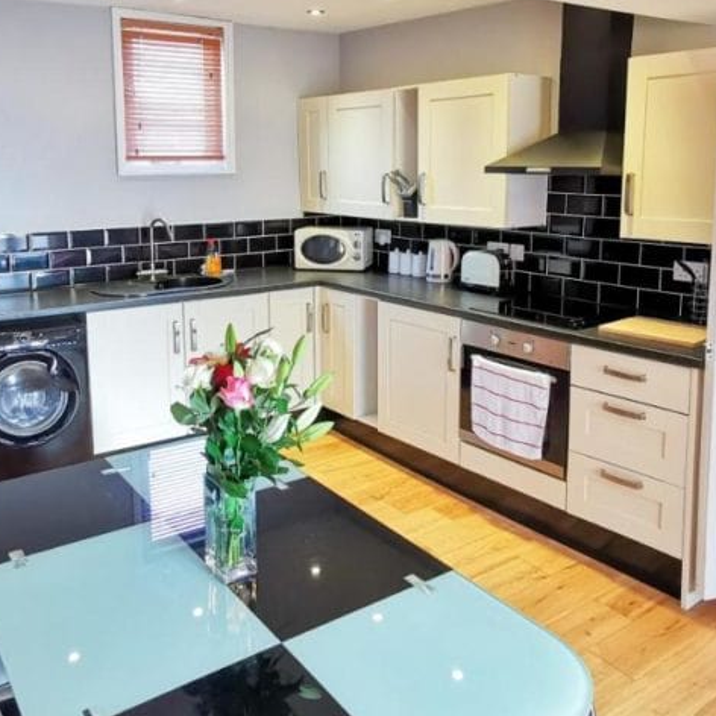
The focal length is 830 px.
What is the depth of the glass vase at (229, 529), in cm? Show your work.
Edge pixels: (230, 489), (229, 585)
Real size ≈ 20.1 cm
Size in pixels = √((230 - 229)² + (585 - 489)²) = 96 px
Distance = focal length × real size / size in pixels = 830 × 20.1 / 96 = 173.8 cm
